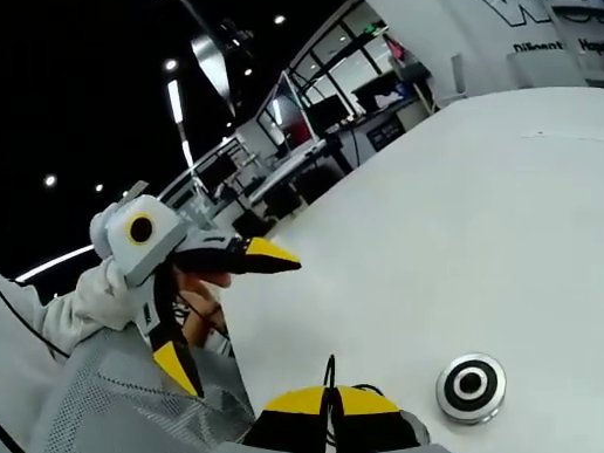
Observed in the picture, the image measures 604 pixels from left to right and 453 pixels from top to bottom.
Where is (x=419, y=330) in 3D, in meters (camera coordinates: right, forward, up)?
(0.088, 0.158, -0.077)

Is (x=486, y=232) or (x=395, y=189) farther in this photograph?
(x=395, y=189)

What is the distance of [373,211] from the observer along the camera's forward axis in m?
0.37

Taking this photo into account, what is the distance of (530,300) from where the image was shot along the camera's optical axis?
11.1 cm

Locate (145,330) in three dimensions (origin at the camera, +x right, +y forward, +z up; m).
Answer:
(-0.129, 0.157, -0.076)

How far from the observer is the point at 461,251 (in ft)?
0.64

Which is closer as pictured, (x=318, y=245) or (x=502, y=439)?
(x=502, y=439)

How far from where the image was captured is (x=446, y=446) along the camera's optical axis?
0.08m

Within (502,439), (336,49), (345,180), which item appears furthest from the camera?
(336,49)

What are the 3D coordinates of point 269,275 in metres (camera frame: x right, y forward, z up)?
(-0.054, 0.405, -0.081)

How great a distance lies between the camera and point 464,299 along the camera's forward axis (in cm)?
15.3

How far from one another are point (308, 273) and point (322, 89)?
361.2 centimetres

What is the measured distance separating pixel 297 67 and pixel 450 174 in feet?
12.61

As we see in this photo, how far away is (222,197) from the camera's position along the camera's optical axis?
2825 mm

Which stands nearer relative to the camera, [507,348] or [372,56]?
[507,348]

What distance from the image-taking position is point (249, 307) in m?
0.36

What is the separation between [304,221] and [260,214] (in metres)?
2.29

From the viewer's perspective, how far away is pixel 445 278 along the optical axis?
0.18 meters

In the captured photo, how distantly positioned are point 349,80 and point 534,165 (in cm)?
326.3

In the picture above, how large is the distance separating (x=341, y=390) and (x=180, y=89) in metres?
3.39

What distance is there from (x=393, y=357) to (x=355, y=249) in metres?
0.17

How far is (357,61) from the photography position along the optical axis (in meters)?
2.58

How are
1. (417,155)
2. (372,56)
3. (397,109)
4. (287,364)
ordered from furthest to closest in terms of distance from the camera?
(372,56)
(397,109)
(417,155)
(287,364)
